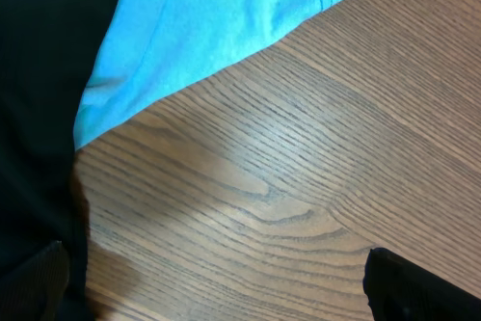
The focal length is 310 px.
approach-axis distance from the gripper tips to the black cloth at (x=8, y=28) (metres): 0.124
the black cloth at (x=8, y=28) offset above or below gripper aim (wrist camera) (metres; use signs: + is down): -0.055
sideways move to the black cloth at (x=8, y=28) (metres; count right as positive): -0.123
